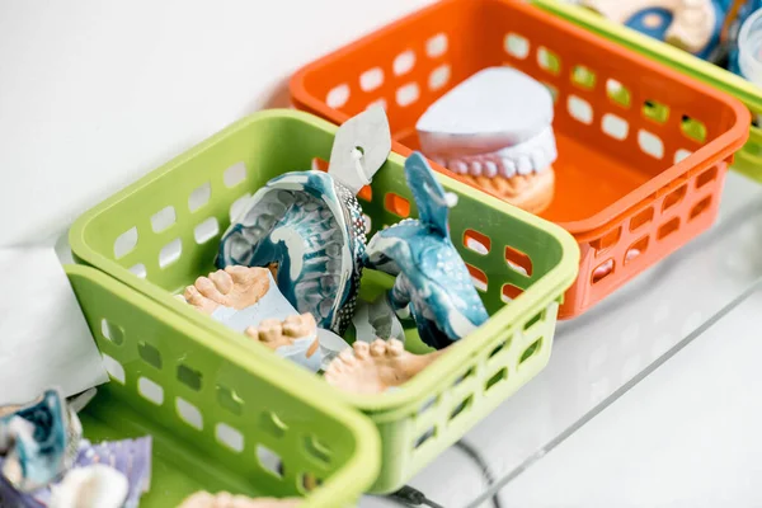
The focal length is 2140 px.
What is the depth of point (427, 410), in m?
0.878
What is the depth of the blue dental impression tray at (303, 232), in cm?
89.0
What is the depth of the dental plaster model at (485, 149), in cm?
95.1
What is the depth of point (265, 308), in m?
0.880
